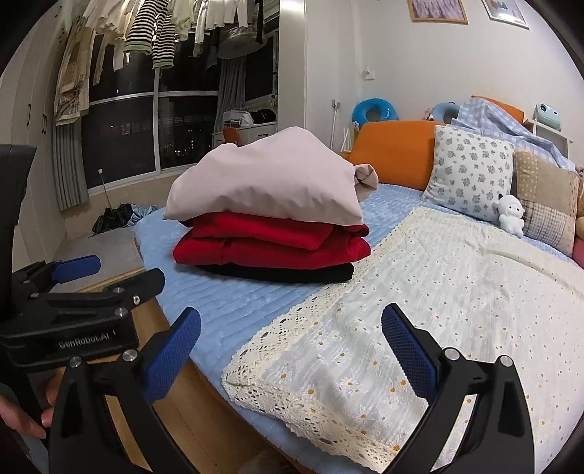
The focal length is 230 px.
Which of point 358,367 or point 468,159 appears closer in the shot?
point 358,367

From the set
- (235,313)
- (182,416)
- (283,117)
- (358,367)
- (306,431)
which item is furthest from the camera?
(283,117)

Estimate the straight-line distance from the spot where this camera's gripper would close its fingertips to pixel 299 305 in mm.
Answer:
161

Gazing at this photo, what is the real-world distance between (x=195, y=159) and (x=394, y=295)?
2698mm

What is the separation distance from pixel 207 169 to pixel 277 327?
0.234m

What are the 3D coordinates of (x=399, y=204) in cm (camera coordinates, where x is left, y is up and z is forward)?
(-39.8, 14.0, 75.2)

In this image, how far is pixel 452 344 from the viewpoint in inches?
7.85

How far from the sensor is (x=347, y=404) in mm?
147

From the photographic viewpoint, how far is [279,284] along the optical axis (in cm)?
33.3

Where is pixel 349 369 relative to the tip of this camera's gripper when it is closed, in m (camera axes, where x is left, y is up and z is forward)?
(-0.054, -0.085, 0.056)

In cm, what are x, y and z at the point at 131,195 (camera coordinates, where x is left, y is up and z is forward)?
(168.7, 49.3, 188.8)

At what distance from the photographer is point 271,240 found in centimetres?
28.5

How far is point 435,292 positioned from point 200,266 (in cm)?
38.7

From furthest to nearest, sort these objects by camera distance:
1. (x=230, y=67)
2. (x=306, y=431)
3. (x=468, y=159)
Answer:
1. (x=230, y=67)
2. (x=468, y=159)
3. (x=306, y=431)

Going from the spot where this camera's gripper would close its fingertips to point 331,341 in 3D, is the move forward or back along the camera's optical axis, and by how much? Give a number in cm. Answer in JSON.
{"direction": "forward", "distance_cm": 9.5}

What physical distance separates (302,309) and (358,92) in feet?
5.540

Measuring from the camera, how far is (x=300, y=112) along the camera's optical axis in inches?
50.63

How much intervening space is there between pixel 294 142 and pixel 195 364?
0.329 metres

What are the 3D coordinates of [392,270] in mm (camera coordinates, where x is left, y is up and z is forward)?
(-172, -47, 357)

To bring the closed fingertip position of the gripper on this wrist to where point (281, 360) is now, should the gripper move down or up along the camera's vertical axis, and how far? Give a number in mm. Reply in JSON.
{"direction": "down", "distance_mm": 77}

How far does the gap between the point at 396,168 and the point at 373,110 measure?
599 mm

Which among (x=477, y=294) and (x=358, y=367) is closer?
(x=358, y=367)

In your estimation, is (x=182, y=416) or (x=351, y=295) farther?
(x=182, y=416)

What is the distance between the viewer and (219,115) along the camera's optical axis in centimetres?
229.0

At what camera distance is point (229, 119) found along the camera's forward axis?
2.247m

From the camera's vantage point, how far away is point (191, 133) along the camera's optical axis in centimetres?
224.3

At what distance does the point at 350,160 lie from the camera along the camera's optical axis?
1.193m
